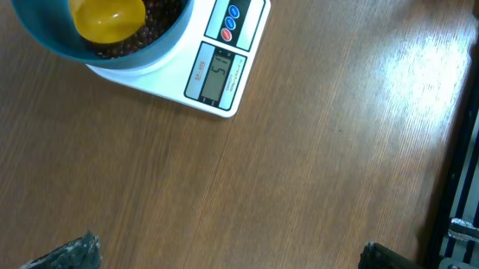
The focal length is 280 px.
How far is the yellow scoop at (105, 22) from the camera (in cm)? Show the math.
True span ≈ 6.7 cm
Endpoints: (73, 22), (144, 22)
Span in pixels = 144 - 73 = 71 px
Distance = focal length * true span / span in pixels = 280 * 6.7 / 71 = 26.4 cm
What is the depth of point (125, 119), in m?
0.338
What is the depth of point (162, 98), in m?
0.340
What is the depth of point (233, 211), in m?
0.328
